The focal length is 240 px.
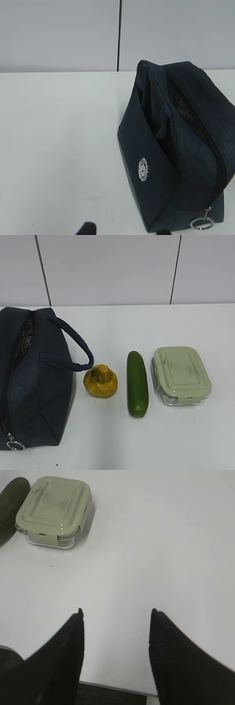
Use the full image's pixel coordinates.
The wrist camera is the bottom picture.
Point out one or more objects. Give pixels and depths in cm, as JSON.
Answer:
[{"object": "lunch box", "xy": [54, 510], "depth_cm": 38.9}]

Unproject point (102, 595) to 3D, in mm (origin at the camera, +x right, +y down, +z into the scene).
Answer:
(-25, 12, 382)

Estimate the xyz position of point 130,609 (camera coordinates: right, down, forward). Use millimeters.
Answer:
(20, 34, 372)

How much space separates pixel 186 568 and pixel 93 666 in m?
0.23

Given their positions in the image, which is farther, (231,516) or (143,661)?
(231,516)

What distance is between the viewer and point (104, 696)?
103.8cm

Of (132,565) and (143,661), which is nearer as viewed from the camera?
(143,661)

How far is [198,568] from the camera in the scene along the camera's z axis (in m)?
0.42

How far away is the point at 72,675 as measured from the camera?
0.10 meters

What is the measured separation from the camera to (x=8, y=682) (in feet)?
0.22

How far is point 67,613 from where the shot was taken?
0.36m

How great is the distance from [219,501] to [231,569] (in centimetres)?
18.4

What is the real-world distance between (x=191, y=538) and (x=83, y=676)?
31.4cm

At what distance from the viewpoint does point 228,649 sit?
35.0 cm

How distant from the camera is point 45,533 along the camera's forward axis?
1.216 ft

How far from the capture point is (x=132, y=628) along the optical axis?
35.6 centimetres

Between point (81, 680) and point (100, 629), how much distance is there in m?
0.07
